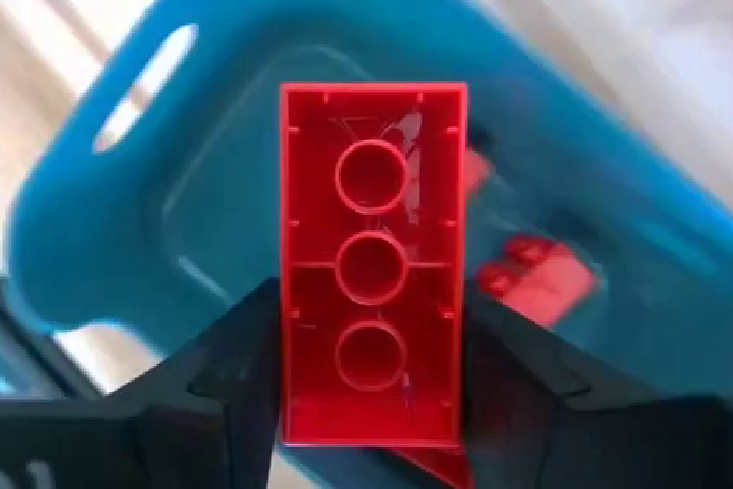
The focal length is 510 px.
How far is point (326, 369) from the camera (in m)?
0.09
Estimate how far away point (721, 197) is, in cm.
20.8
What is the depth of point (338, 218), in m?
0.09
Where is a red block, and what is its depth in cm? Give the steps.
Pixel: (363, 351)
Edge pixels: (374, 83), (374, 444)
Size in pixels = 444 - 83 = 361 px
True size ≈ 6.1 cm
Distance = focal length × true size / size in pixels = 510 × 6.1 / 361 = 8.6 cm
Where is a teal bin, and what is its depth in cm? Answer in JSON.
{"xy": [145, 234], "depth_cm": 20.4}
